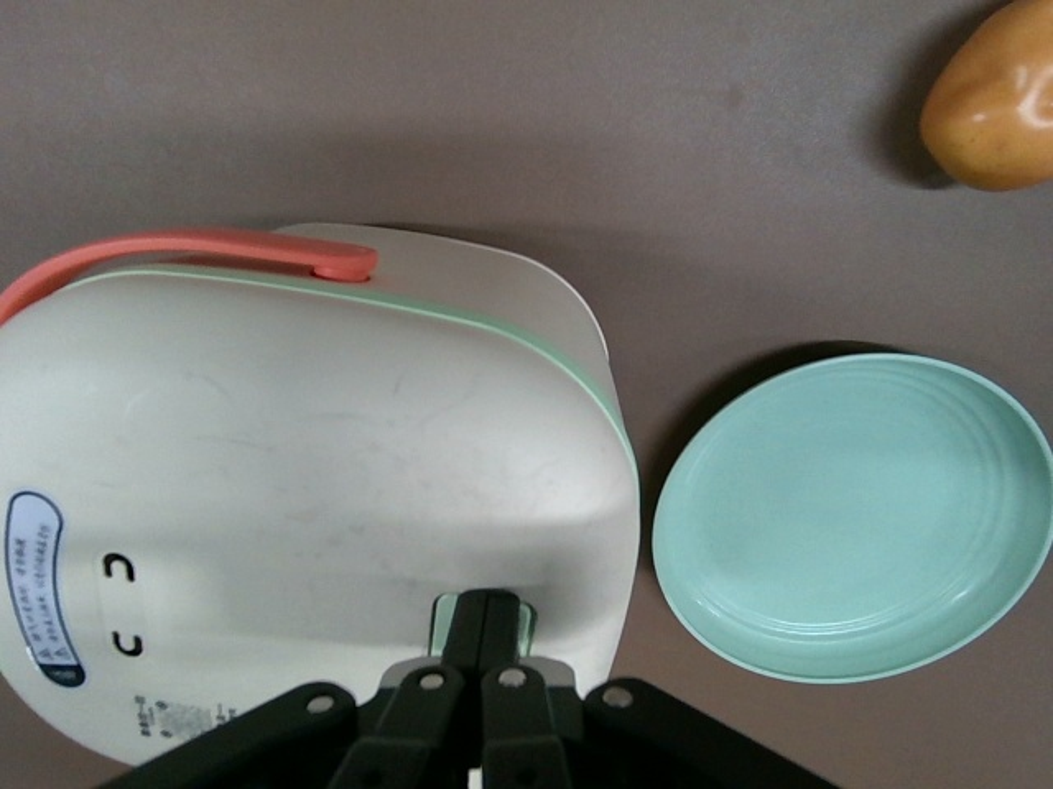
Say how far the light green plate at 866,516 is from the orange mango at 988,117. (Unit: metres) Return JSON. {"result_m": 0.201}
